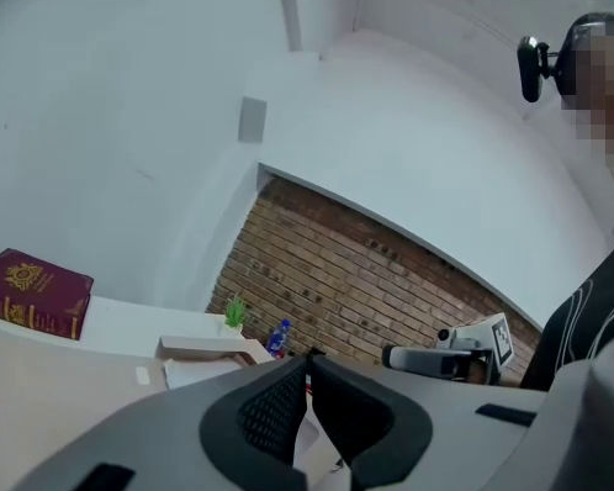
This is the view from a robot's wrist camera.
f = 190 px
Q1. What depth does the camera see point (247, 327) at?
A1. 37.7 in

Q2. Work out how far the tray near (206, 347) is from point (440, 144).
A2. 53.3 in

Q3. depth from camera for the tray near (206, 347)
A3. 11.6 in

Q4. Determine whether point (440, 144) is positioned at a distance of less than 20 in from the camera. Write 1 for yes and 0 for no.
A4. 0

